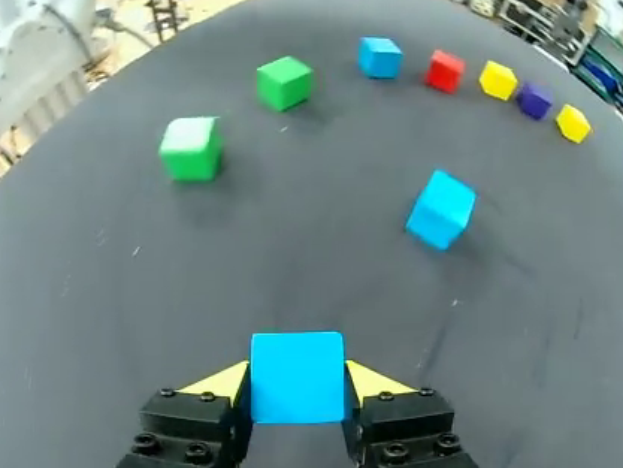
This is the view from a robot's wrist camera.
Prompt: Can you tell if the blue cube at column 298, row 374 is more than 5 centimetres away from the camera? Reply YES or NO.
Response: YES.

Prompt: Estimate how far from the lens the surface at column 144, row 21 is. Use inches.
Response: 72.4

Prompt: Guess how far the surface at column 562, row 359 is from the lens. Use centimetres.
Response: 15.6

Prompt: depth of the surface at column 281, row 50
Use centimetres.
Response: 28.8

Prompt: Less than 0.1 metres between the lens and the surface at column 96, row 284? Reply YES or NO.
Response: NO.

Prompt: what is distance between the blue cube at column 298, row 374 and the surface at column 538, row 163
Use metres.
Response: 0.295

